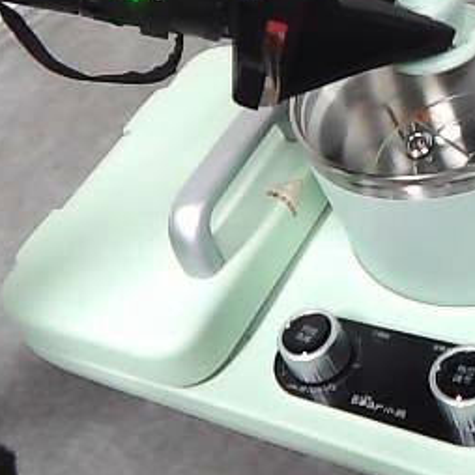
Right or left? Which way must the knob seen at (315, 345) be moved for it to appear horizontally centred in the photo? Left
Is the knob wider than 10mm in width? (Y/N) Y
